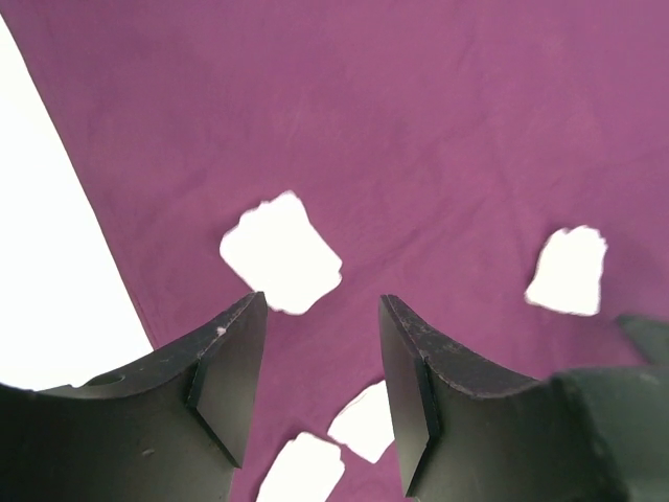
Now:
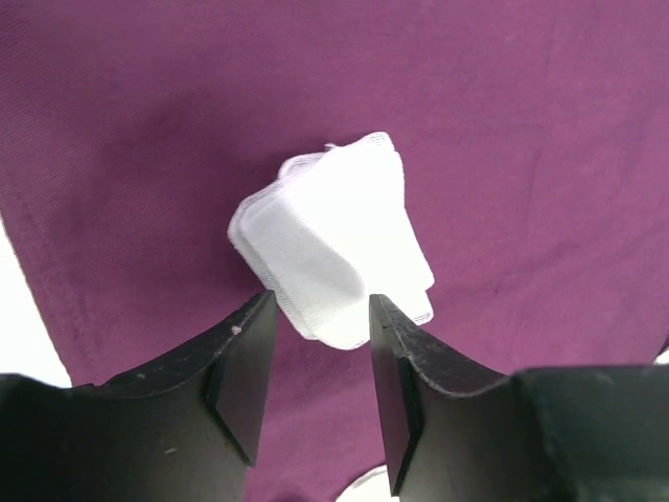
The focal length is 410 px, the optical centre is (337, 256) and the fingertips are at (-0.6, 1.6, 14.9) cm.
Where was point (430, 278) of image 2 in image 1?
[338, 262]
